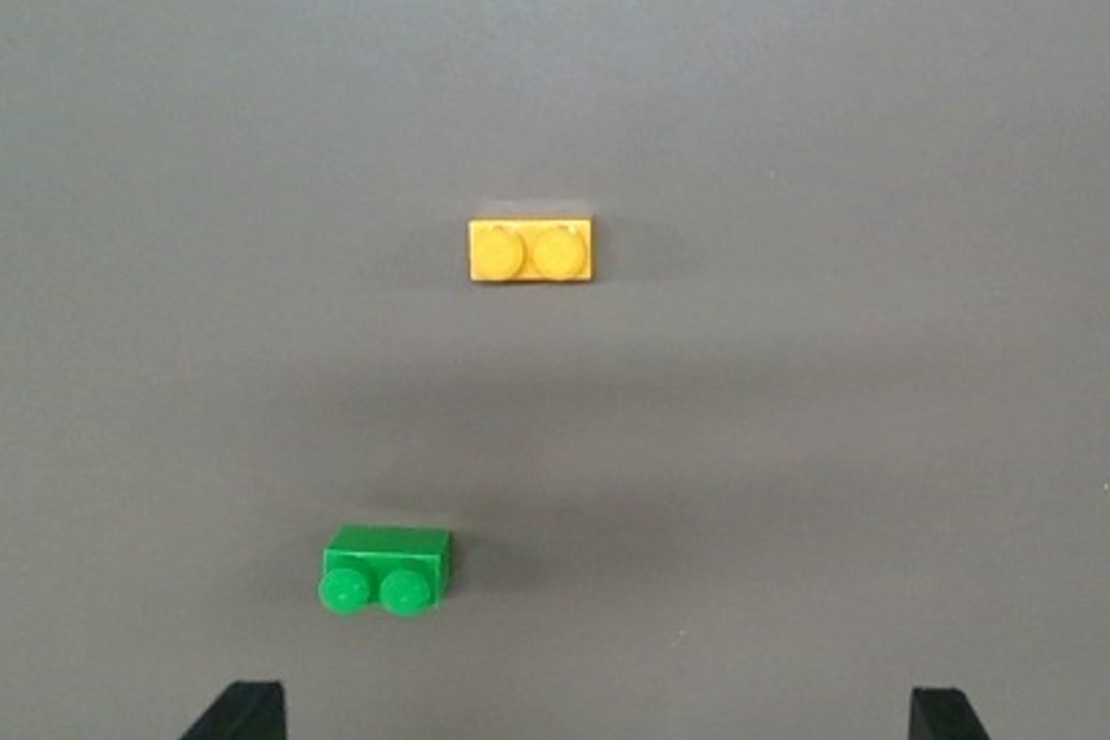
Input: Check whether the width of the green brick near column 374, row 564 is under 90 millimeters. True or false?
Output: true
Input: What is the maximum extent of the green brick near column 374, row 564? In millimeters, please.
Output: The longest side of the green brick near column 374, row 564 is approximately 68 millimeters.
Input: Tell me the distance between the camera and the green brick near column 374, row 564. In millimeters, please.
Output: The photo places the green brick near column 374, row 564 at a depth of 571 millimeters.
